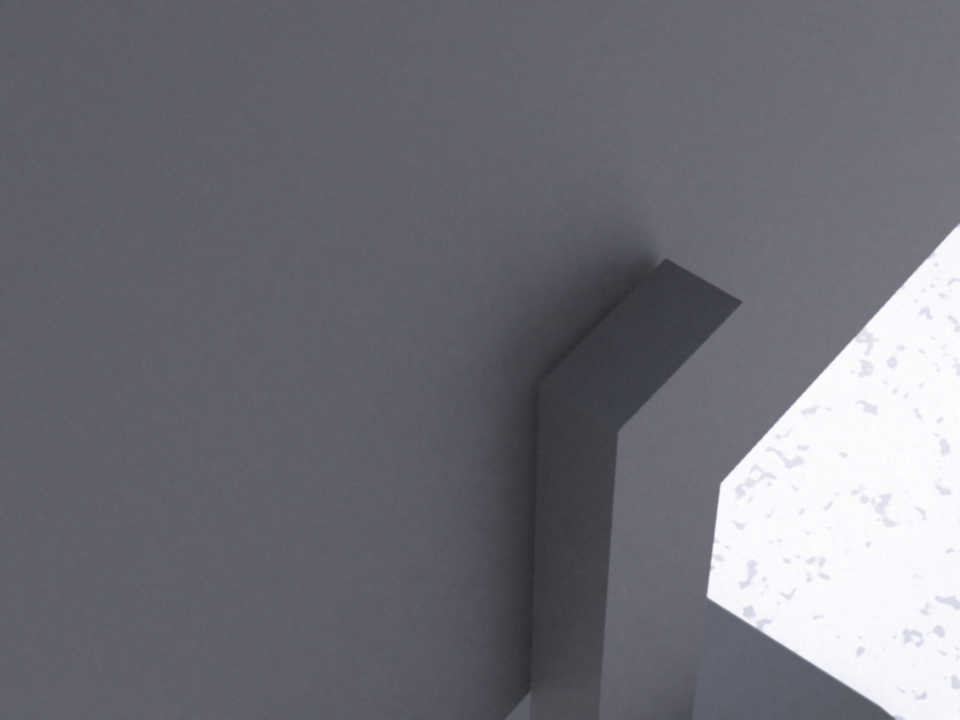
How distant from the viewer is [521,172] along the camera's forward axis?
56.9 centimetres

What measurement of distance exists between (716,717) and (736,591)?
0.063m

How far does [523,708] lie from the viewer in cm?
88.7

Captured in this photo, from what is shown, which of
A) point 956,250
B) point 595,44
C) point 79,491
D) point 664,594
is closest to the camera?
point 79,491

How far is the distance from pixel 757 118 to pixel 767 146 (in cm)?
1.8

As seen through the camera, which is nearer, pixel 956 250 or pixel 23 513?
pixel 23 513

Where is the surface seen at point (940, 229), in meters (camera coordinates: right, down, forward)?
(0.159, -0.045, 0.858)

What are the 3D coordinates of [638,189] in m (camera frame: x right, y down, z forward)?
(0.040, -0.043, 0.628)

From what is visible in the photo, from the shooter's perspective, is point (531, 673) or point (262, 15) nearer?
point (262, 15)

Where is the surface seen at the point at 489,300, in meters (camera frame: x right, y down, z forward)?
(0.002, -0.014, 0.589)

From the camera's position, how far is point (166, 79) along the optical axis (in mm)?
435

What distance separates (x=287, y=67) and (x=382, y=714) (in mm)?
248

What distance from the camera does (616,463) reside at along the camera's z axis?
0.635 m

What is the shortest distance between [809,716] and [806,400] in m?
0.153

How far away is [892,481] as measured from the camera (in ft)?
3.165

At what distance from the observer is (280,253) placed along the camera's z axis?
49.8cm

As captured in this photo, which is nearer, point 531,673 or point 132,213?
point 132,213

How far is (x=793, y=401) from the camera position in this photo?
820mm

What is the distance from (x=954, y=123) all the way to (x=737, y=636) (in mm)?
210

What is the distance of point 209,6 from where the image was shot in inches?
17.13

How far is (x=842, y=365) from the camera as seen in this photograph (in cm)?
100.2

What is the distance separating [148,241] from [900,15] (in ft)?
1.083

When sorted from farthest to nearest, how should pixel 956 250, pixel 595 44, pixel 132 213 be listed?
1. pixel 956 250
2. pixel 595 44
3. pixel 132 213
